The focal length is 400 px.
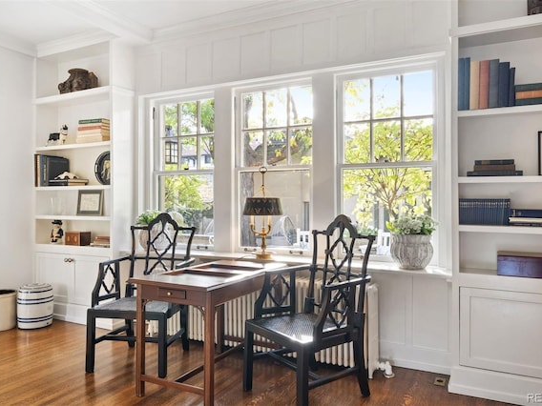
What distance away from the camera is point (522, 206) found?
2711 mm

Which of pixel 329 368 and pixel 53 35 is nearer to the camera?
pixel 329 368

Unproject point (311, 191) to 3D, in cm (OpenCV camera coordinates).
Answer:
(36, -11, 353)

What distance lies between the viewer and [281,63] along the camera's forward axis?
357 cm

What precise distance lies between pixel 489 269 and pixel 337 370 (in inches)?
52.0

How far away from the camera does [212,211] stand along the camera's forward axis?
4.07m

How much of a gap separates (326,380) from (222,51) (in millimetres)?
3020

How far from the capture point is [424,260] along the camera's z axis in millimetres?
2917

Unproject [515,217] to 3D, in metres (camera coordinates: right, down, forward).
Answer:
(1.58, 0.10, 2.54)

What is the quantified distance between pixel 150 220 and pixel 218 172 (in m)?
0.81

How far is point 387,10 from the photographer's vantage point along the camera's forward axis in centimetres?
316

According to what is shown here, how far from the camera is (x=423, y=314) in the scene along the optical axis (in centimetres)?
296

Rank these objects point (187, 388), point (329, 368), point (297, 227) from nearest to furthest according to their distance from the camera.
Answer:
1. point (187, 388)
2. point (329, 368)
3. point (297, 227)

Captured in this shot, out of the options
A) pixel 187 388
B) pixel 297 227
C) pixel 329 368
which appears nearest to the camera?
pixel 187 388

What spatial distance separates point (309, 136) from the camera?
3.57m

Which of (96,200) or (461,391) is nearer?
(461,391)

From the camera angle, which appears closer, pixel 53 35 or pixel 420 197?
pixel 420 197

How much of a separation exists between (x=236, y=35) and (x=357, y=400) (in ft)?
10.6

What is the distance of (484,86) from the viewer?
262 cm

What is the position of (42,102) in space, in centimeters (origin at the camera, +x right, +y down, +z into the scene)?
(-252, -111, 451)

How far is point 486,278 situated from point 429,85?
1.54 metres

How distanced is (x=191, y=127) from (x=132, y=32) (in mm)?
1049

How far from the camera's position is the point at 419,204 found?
315 centimetres
